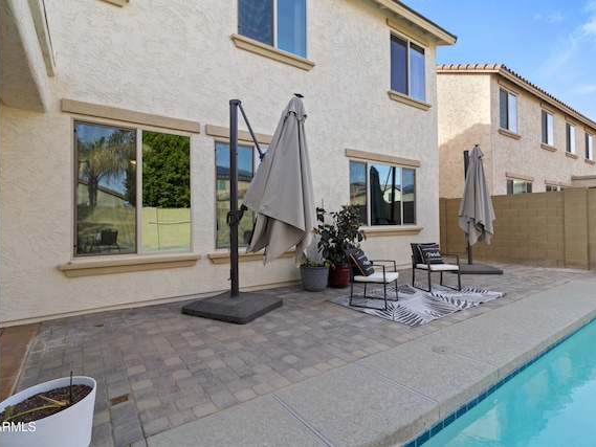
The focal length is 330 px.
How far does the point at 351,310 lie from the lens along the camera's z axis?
195 inches

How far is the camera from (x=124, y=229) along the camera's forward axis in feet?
16.4

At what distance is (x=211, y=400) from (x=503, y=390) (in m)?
2.68

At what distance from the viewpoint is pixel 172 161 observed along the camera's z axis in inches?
211

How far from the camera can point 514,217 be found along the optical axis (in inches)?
386

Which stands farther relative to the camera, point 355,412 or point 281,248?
point 281,248

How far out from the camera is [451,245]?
1112 cm

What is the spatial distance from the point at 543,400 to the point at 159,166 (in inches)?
225

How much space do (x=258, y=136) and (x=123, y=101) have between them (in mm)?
2305

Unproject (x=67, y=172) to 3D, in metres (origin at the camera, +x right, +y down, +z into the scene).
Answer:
(-3.18, -0.71, 4.47)

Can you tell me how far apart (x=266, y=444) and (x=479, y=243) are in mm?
10423

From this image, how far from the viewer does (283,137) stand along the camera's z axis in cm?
475

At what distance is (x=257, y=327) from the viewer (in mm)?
4166

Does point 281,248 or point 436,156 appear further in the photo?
point 436,156

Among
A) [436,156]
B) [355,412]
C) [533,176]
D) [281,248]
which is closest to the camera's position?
[355,412]

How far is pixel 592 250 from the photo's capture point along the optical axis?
858 cm

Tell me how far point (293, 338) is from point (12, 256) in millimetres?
3763

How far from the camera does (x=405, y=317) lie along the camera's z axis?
4.56 metres

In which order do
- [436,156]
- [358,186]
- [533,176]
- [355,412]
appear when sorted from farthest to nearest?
[533,176] > [436,156] > [358,186] > [355,412]

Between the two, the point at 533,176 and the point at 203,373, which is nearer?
the point at 203,373

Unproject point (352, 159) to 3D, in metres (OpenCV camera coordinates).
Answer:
(1.30, -1.52, 7.73)

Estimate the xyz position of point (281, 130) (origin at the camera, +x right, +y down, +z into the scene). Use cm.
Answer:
(-25, -138, 480)

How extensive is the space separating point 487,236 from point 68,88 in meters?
8.94
